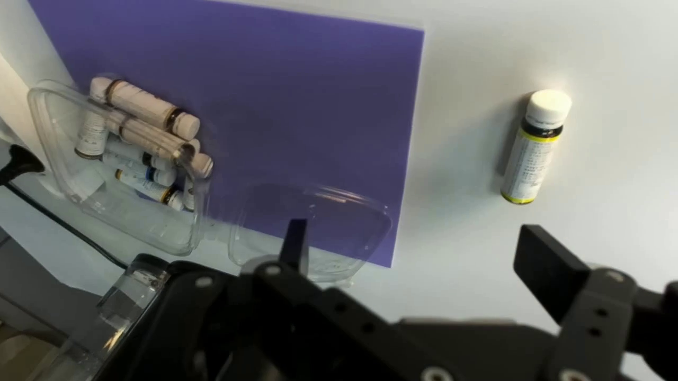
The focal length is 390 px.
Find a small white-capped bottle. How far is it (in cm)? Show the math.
Pixel: (166, 194)
Edge pixels: (116, 171), (181, 201)
Size in the image = √((181 − 116)² + (201 − 171)²) = 72 px
True size ≈ 7.7 cm
Distance = focal length × true size / size in the image = 390 × 7.7 / 72 = 41.7 cm
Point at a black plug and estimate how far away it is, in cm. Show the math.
Pixel: (24, 163)
Edge pixels: (11, 145), (21, 174)
Size in the image = √((21 − 11)² + (174 − 145)²) = 31 px
True size ≈ 3.4 cm
Distance = focal length × true size / size in the image = 390 × 3.4 / 31 = 42.8 cm
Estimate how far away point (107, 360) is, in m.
0.530
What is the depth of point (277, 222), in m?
0.436
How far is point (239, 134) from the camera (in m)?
0.355
